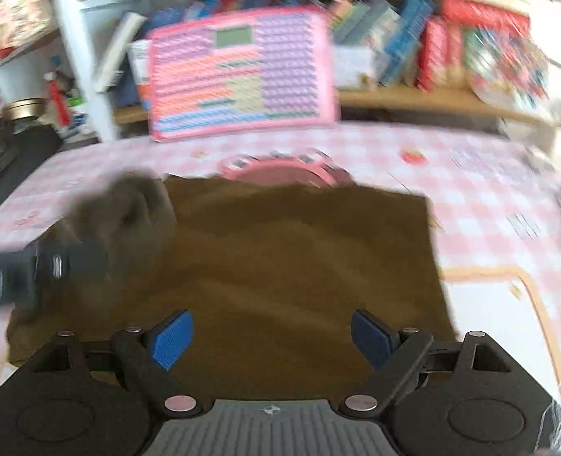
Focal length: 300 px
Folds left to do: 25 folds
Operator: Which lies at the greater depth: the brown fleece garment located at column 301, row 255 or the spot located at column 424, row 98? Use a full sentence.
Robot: Comparing how far the brown fleece garment located at column 301, row 255 and the spot located at column 424, row 98 are from the camera, the farther is the spot located at column 424, row 98.
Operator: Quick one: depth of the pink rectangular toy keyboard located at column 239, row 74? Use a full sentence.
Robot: In camera coordinates, the pink rectangular toy keyboard located at column 239, row 74 has a depth of 0.453 metres.
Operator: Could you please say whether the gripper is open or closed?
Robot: It is open.
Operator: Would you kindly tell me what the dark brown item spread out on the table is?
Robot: It is a piece of brown fabric that looks like a garment.
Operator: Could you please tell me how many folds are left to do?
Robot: 25 folds
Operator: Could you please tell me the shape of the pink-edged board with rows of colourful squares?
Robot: It is roughly rectangular.
